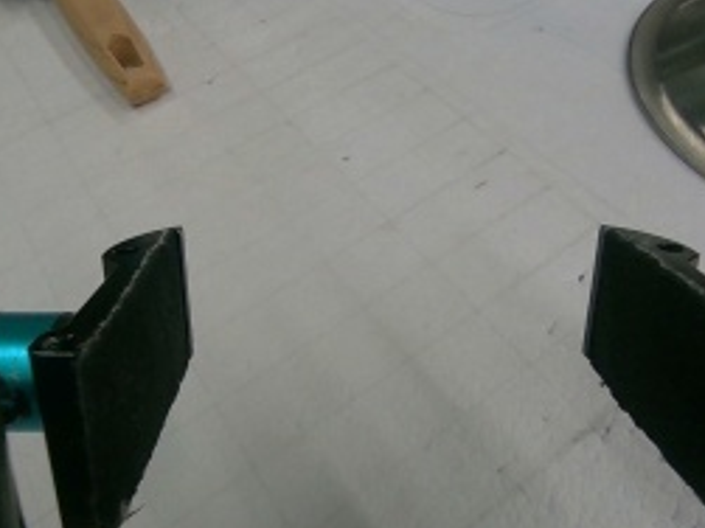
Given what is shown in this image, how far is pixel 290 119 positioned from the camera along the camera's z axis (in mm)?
216

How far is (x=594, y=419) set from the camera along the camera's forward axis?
0.489 ft

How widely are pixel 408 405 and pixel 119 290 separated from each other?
3.56 inches

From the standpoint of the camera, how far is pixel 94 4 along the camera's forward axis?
0.776 feet

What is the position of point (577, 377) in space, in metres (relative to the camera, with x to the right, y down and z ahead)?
(0.056, 0.028, 0.155)

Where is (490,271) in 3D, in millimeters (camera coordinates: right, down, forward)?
(39, 2, 175)

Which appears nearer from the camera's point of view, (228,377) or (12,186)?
(228,377)

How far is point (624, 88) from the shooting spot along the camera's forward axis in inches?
8.42

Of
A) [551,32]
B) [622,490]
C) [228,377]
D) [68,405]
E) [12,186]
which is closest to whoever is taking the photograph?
[68,405]

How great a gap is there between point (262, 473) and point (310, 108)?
0.422ft

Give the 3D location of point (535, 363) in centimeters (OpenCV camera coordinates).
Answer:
(4.6, 2.5, 15.8)

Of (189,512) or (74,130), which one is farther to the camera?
(74,130)

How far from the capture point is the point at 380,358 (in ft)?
0.529

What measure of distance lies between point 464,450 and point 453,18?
6.80 inches

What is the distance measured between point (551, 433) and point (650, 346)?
0.064 meters

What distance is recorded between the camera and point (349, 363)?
16.1 cm

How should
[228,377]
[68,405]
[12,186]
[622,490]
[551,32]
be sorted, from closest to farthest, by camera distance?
[68,405] → [622,490] → [228,377] → [12,186] → [551,32]

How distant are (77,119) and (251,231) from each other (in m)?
0.092

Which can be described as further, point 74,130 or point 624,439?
point 74,130

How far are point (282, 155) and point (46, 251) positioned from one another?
82mm

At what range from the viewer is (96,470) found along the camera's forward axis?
7.1 cm

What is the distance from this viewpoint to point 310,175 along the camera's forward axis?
19.9 cm

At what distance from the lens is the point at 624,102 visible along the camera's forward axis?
0.210m
